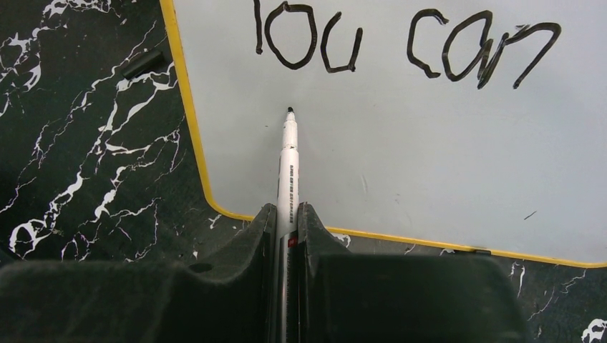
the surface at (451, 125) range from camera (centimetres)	17.9
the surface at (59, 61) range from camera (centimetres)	30.0
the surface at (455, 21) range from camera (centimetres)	14.0
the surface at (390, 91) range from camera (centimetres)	16.9
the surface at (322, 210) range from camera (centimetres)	24.7
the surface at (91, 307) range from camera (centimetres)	3.1
